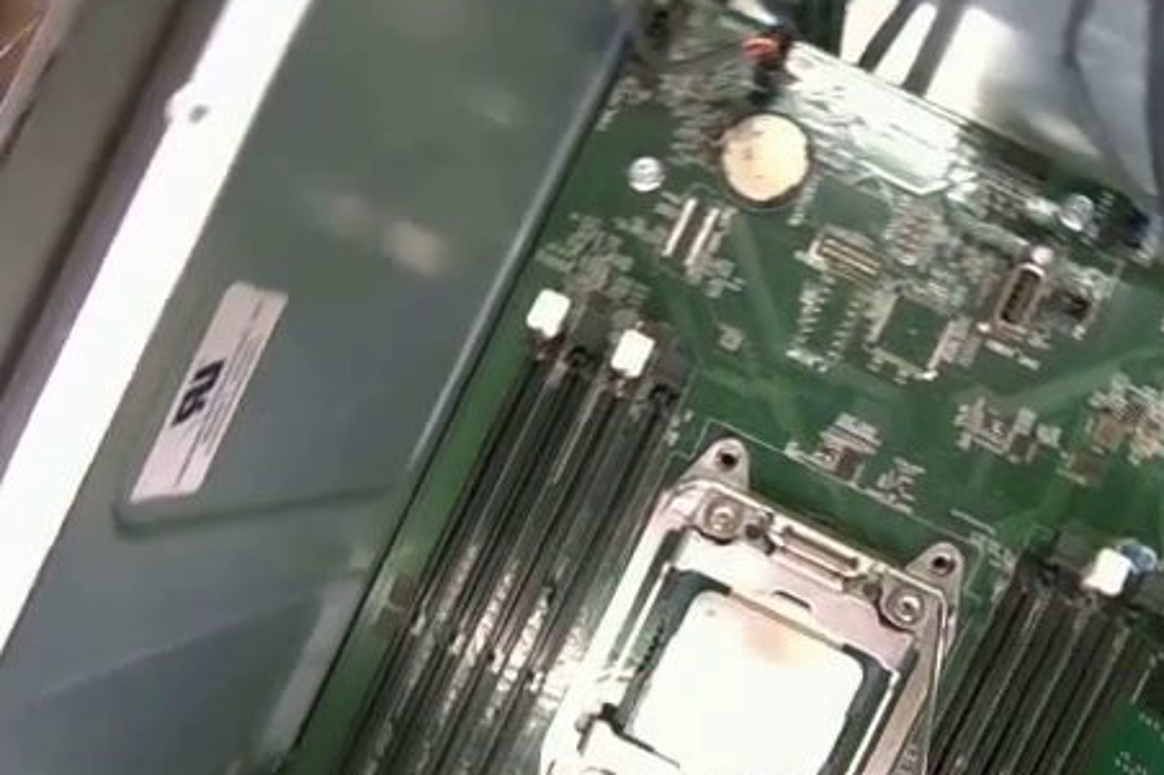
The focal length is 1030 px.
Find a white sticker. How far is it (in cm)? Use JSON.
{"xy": [227, 356], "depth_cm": 13.1}
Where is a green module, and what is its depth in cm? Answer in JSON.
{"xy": [851, 433], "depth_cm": 23.9}
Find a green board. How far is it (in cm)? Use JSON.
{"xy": [1149, 415], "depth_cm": 23.7}
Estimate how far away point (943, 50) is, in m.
0.253
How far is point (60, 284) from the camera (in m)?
0.093
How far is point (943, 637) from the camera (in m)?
0.234
